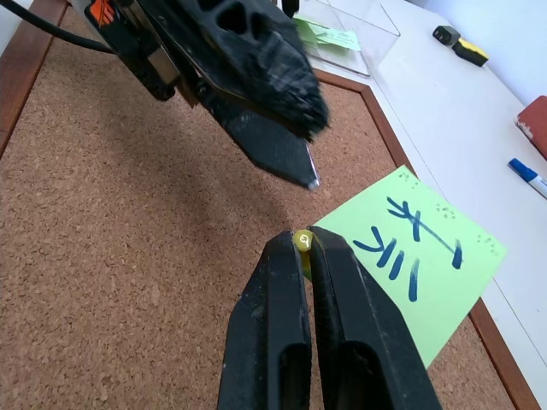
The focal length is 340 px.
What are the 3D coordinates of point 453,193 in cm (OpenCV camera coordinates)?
(18.0, -1.2, 32.2)

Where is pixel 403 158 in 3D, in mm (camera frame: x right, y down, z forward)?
(121, -43, 299)

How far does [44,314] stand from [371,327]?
117 mm

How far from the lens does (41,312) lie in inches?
4.72

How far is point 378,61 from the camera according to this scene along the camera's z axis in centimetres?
40.8

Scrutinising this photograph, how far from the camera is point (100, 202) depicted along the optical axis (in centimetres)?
15.5

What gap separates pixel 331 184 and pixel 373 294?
0.168 metres

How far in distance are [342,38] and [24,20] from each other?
30.1 centimetres

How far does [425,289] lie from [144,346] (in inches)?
4.30

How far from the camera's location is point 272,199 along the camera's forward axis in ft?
0.659

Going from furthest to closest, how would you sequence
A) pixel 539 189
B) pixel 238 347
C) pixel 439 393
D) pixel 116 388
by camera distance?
pixel 539 189 > pixel 439 393 > pixel 116 388 > pixel 238 347

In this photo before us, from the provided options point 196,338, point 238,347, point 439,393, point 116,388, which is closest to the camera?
point 238,347

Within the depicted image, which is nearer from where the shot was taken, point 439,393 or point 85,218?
point 85,218

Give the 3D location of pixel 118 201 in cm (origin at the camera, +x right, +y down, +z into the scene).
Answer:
(-7.2, -0.2, 15.9)

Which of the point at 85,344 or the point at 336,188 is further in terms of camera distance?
the point at 336,188

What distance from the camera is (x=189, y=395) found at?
123 mm

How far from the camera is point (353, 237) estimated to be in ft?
0.458

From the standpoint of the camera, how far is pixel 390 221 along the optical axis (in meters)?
0.155

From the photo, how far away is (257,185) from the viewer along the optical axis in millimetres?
203

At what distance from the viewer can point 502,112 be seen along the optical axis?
546 millimetres

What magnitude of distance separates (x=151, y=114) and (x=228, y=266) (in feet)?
0.352

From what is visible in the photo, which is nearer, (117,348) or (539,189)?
(117,348)

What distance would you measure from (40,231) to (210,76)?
0.099 meters
